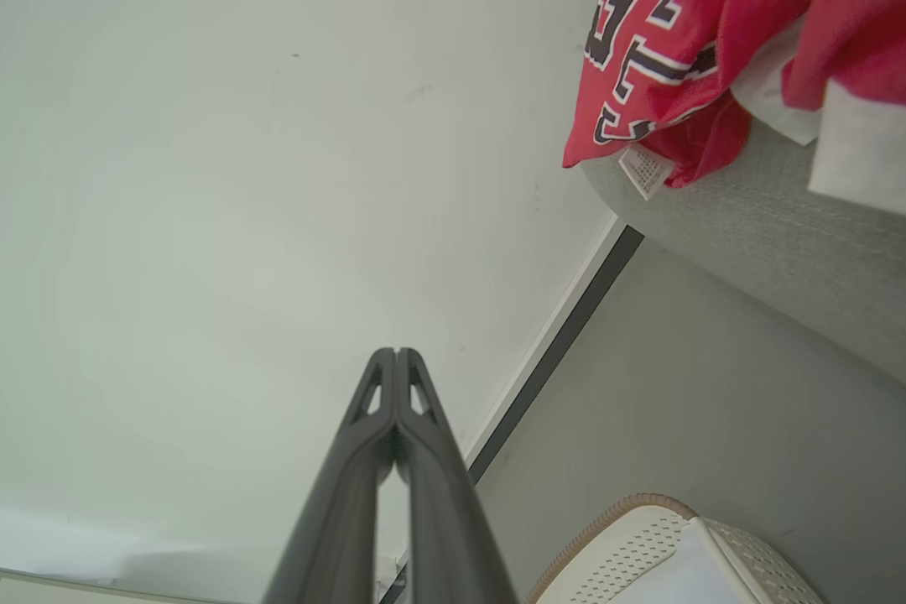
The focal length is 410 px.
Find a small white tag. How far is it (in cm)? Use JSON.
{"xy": [644, 170], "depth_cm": 20.2}
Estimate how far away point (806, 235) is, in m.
0.170
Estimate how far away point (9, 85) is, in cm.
48.2
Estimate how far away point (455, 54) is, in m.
0.511
